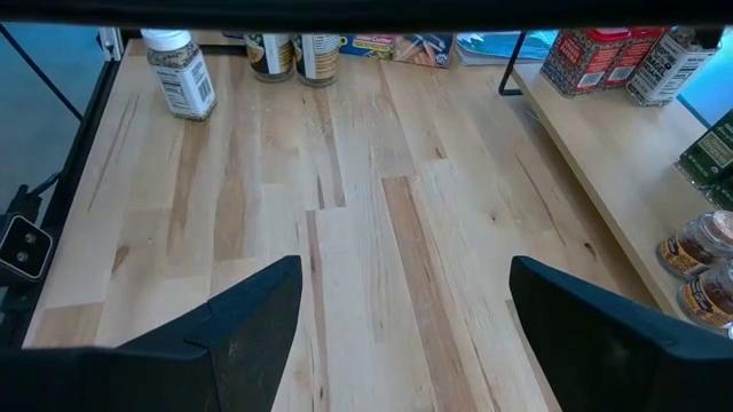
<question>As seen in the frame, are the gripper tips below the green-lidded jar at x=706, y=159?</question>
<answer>Yes.</answer>
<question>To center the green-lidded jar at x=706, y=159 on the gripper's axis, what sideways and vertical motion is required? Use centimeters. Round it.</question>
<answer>33 centimeters to the right, 3 centimeters down.</answer>
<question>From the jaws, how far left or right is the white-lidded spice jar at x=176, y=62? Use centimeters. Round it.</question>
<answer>22 centimeters to the left.</answer>
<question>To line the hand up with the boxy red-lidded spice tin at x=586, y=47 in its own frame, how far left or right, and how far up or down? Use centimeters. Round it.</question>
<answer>23 centimeters to the right, 8 centimeters up.</answer>
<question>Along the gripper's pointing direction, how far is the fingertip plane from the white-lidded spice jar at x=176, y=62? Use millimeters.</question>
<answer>320 millimeters.</answer>
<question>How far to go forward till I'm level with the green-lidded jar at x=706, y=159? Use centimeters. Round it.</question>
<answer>27 centimeters.</answer>
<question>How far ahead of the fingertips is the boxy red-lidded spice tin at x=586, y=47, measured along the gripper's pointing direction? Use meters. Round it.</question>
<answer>0.36 meters.</answer>
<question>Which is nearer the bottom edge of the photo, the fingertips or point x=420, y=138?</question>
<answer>The fingertips.</answer>
